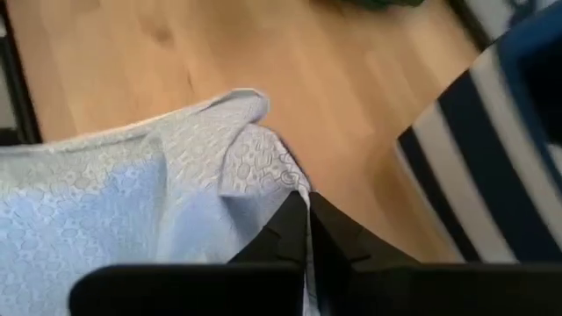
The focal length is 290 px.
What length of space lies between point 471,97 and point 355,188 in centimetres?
22.4

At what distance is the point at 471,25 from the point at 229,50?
429 mm

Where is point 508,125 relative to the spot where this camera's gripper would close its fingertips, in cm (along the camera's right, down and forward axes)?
(16.4, -4.3, 10.7)

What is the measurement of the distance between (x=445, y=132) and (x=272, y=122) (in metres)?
0.247

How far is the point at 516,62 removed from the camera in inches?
8.12

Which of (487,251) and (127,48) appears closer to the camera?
(487,251)

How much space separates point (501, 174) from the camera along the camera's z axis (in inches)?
9.53

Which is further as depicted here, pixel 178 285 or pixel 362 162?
pixel 362 162

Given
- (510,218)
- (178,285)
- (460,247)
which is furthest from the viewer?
(460,247)

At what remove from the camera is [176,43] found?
0.482 meters

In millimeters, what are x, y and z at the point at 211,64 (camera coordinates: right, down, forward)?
(-115, -157, 477)

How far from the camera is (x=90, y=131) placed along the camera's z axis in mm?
439

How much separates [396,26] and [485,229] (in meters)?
0.372

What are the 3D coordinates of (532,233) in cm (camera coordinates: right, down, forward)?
(20.9, 6.2, 23.4)

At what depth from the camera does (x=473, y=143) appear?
0.870 feet

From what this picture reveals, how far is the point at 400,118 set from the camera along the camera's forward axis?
1.537 feet

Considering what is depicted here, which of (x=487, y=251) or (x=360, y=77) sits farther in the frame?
(x=360, y=77)

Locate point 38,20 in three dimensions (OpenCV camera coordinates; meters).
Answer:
(-0.409, -0.233, 0.479)

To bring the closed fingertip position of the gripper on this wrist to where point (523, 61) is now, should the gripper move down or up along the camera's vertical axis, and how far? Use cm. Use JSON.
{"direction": "up", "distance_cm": 9.0}

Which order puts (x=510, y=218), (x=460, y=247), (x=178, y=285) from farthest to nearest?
1. (x=460, y=247)
2. (x=510, y=218)
3. (x=178, y=285)

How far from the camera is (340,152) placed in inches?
17.86

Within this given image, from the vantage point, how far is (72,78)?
0.458 meters

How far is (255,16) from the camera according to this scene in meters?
0.501

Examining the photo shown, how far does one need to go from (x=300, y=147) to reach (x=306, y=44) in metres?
0.184

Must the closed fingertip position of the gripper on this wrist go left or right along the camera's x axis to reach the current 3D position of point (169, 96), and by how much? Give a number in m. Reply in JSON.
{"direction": "left", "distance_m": 0.188}

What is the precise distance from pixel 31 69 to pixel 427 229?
0.677 meters

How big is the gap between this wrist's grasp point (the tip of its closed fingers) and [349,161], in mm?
356
